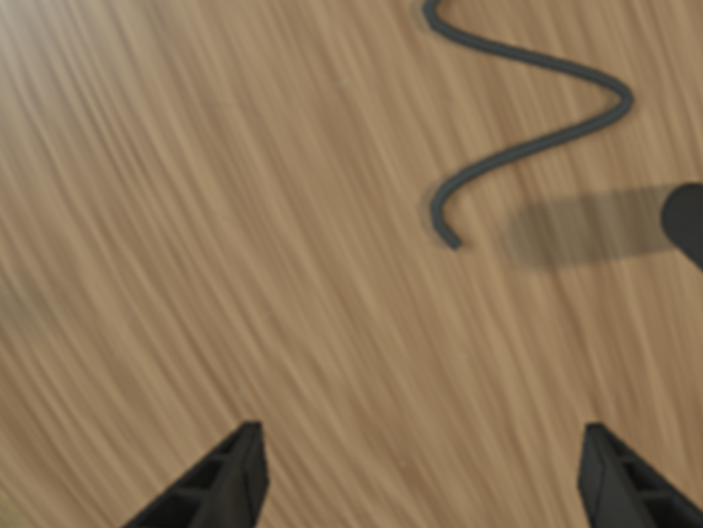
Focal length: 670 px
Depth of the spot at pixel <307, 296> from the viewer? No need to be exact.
About 13 inches.
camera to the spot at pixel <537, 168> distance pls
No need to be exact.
Close to 11 inches.
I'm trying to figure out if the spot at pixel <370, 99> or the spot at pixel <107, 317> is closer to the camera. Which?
It's the spot at pixel <370, 99>.
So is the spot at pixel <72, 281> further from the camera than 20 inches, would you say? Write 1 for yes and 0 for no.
0
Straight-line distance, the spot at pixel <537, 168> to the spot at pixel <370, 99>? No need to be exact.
Estimated: 3 inches.
